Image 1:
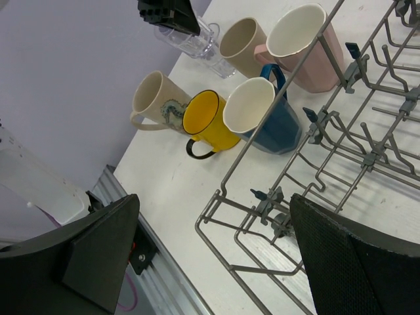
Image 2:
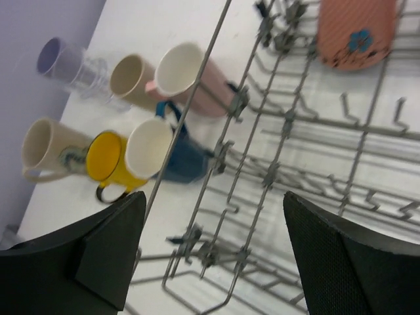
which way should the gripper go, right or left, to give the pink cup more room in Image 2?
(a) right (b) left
b
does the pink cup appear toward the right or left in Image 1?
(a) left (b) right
b
